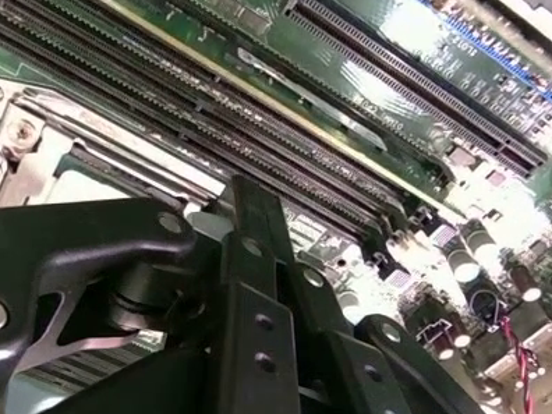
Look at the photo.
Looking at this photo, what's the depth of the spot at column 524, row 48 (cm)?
About 8.9 centimetres from the camera.
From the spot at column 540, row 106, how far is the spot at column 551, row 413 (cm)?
Straight line: 10.6 centimetres.
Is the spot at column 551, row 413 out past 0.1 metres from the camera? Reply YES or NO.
YES
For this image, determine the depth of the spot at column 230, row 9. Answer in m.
0.151 metres, roughly.
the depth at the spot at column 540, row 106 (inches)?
About 6.8 inches.
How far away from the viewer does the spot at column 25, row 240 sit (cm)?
Approximately 8.3 centimetres.
